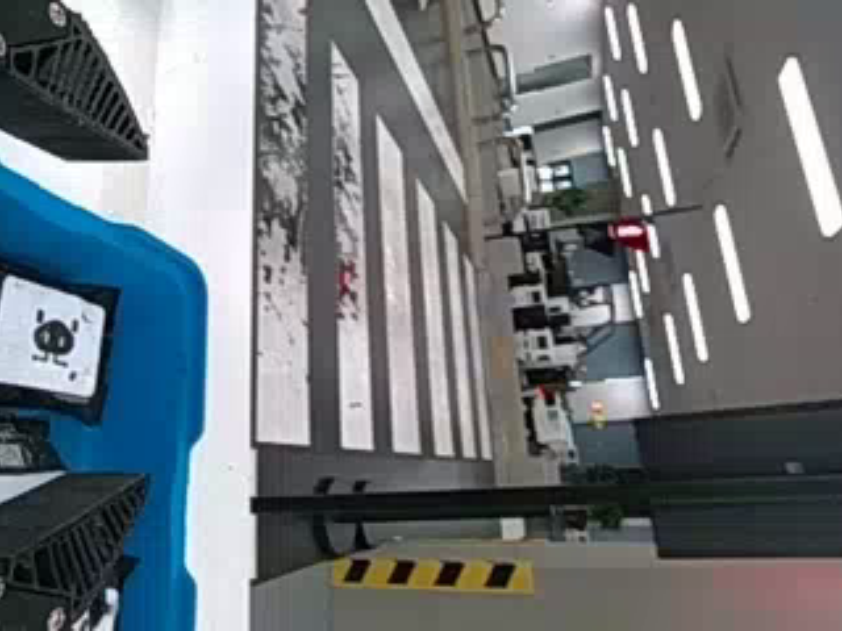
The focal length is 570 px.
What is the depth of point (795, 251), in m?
3.931
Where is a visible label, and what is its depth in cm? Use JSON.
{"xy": [43, 348], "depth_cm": 31.0}
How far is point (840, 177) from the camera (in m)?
3.352
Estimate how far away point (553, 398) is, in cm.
757.1
